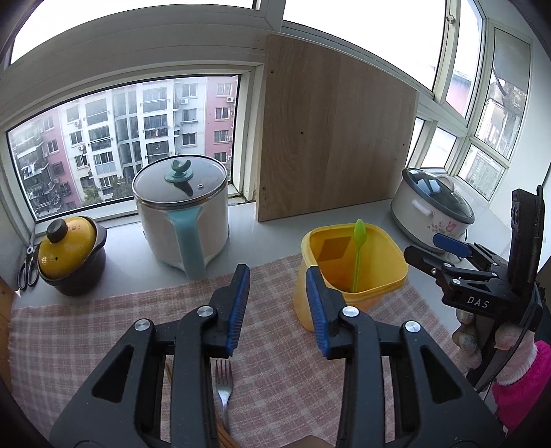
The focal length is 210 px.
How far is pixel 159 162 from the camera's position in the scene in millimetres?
355

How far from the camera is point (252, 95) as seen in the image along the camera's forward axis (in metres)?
0.40

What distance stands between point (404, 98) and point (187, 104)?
622mm

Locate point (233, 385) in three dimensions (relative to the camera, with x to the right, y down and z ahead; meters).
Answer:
(-0.059, 0.232, 0.221)

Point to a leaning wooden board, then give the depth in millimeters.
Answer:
(331, 138), 465 millimeters

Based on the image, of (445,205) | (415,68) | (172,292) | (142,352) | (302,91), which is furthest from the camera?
(415,68)

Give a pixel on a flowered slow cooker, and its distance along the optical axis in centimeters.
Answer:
[434, 207], 42.2 centimeters

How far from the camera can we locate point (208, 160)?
1.261 feet

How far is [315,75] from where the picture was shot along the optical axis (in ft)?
1.21

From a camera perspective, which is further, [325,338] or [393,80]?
[393,80]

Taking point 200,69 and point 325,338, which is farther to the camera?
point 200,69

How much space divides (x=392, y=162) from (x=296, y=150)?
381 mm

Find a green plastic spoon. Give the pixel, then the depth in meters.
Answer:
[358, 248], 0.308 meters

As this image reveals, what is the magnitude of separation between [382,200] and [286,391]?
665 millimetres

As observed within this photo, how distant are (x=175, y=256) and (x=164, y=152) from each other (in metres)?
0.27

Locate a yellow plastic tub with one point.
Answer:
[375,272]

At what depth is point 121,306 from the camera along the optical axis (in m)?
0.27

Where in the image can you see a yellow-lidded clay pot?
(69, 255)

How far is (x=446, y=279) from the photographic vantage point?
123 mm

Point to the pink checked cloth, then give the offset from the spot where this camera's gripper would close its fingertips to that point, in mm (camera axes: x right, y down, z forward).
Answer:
[276, 372], offset (0, 188, 115)

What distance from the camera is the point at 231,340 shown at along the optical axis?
0.07 metres

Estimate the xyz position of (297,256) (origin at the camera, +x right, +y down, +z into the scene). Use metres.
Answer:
(0.043, 0.080, 0.428)

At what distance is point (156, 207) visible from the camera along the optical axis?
0.27 metres
